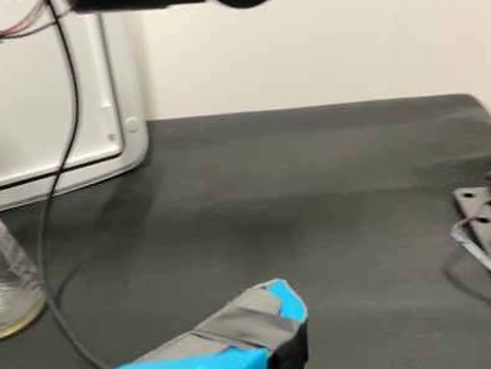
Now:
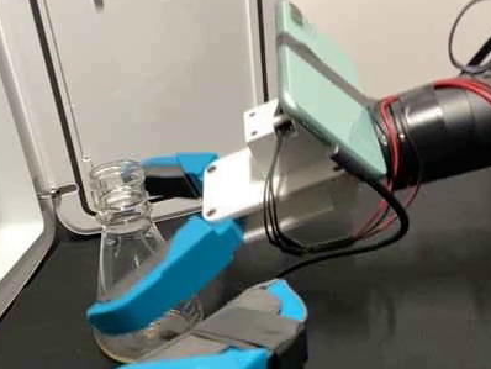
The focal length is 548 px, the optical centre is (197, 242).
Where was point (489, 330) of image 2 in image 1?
[289, 277]
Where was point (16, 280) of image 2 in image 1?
out of view
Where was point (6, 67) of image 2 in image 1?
out of view
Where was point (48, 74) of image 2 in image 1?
out of view
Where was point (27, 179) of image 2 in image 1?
out of view
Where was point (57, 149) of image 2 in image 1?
out of view
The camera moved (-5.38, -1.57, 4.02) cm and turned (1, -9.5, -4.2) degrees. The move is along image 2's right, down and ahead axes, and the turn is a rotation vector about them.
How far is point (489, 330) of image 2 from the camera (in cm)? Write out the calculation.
Same point in image 1: (289, 277)
Lens distortion: too large to triangulate
Depth by eye ≈ 36.9 cm
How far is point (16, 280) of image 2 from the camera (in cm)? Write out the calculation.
Same point in image 1: out of view, so can't triangulate
Depth by eye ≈ 50.0 cm
